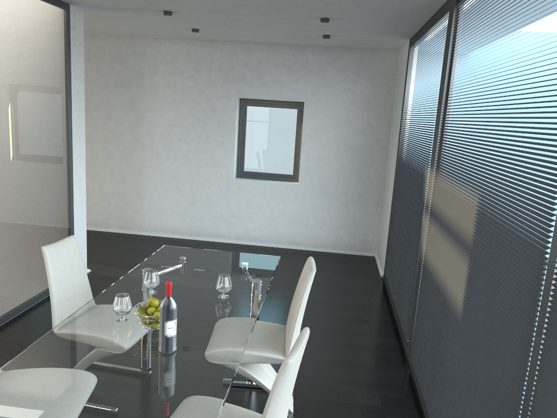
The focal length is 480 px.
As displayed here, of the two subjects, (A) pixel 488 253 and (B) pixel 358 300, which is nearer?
(A) pixel 488 253

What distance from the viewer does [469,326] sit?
2.34 metres

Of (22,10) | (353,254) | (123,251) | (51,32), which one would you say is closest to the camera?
(22,10)

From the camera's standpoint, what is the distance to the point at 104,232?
6.94 metres

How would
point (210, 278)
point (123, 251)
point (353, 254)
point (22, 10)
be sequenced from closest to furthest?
1. point (210, 278)
2. point (22, 10)
3. point (123, 251)
4. point (353, 254)

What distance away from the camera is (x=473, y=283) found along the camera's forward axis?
7.56ft

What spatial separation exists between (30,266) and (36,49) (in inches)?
73.6

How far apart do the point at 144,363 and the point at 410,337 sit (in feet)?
7.78

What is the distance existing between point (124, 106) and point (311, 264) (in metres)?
4.74

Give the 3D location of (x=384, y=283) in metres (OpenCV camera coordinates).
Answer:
(1.22, 0.85, 5.53)

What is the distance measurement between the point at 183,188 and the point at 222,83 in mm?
1543

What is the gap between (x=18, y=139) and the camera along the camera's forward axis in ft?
12.9

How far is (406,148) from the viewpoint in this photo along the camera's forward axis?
4748 millimetres

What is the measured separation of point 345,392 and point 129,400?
1.87 metres

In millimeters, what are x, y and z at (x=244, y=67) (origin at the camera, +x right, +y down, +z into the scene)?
(-447, -1863, 6342)

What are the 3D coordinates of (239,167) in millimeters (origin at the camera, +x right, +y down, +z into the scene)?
(-548, -587, 6801)

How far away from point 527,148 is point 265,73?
16.1ft

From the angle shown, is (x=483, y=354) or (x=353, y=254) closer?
(x=483, y=354)

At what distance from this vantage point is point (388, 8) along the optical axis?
3.86 meters

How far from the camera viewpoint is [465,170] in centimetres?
261

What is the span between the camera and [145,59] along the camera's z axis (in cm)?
647

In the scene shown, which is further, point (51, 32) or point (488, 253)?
point (51, 32)

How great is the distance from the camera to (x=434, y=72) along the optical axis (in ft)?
12.4
